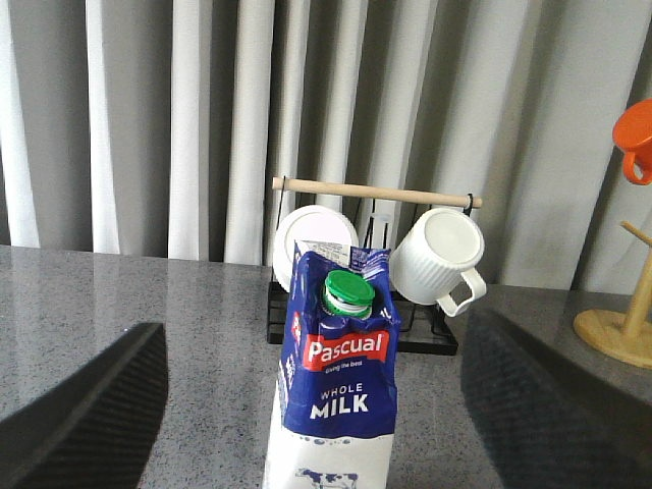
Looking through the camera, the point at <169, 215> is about 72.1 cm away.
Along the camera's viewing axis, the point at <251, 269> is 73.0 cm out.
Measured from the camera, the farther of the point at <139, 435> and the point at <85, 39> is the point at <85, 39>.
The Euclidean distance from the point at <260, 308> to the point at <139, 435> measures 53.9 cm.
